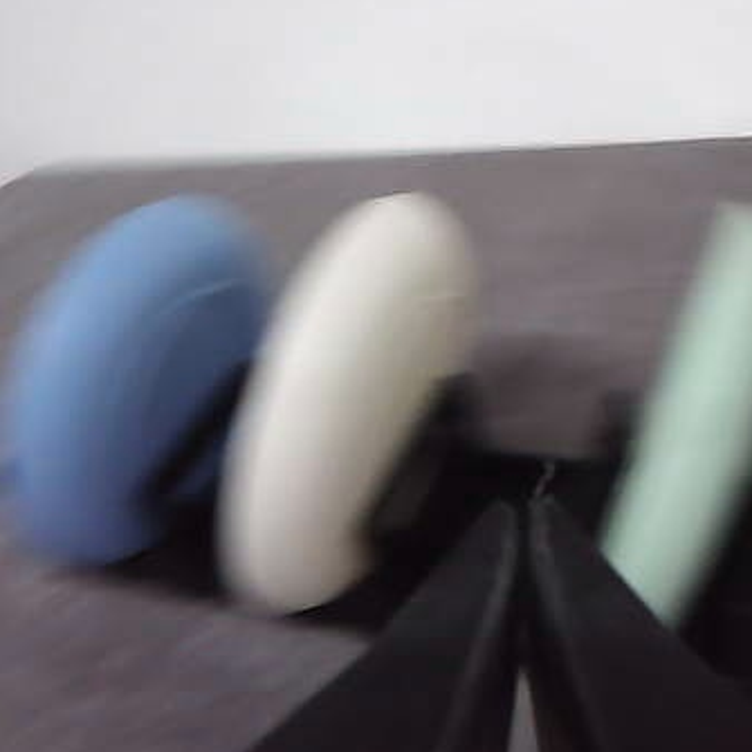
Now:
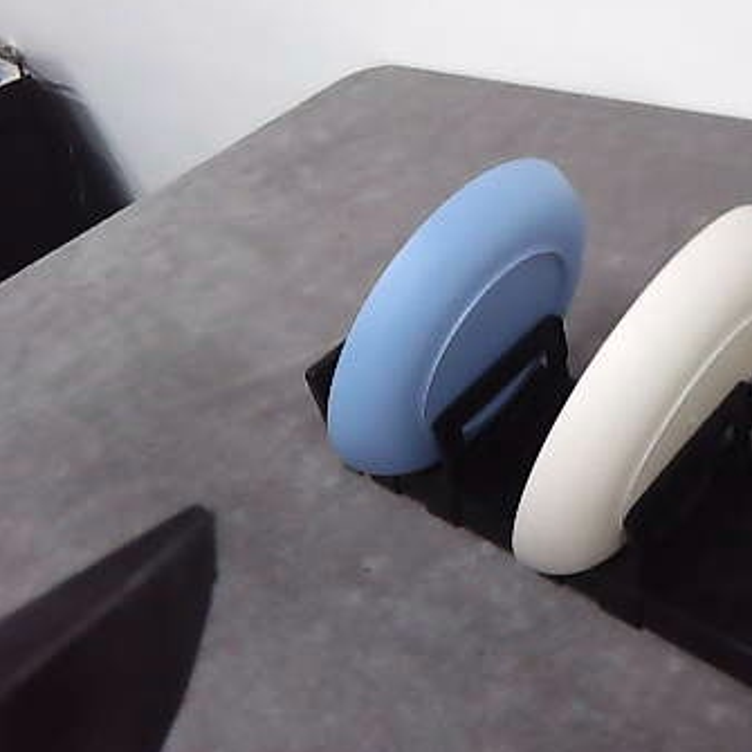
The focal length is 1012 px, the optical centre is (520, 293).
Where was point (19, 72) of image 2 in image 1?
out of view
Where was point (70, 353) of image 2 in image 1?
out of view
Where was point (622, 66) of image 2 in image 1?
[294, 120]
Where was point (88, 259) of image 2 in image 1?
out of view
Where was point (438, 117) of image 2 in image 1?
[113, 205]
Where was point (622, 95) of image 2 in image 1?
[301, 149]
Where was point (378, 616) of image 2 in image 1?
[115, 717]
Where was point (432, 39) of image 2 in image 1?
[91, 128]
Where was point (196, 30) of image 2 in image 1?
out of view
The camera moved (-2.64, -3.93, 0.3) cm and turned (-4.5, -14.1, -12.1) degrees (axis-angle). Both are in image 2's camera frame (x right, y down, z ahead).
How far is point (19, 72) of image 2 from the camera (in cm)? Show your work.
In image 1: out of view, so can't triangulate
Depth ≈ 163.9 cm
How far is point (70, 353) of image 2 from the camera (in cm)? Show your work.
In image 1: out of view, so can't triangulate
Depth ≈ 80.4 cm
